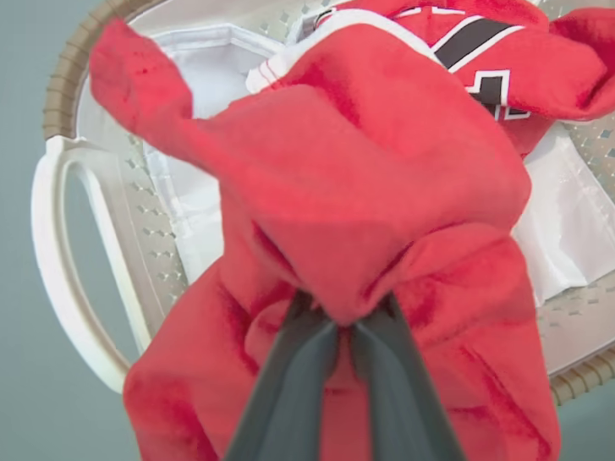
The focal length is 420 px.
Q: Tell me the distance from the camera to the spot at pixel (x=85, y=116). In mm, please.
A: 193 mm
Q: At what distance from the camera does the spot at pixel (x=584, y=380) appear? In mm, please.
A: 165 mm
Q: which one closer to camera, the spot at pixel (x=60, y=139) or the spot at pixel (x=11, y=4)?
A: the spot at pixel (x=60, y=139)
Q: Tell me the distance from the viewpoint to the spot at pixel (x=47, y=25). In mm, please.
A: 350 mm
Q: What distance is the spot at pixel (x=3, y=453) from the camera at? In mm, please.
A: 322 mm
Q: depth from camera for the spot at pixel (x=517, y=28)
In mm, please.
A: 179 mm
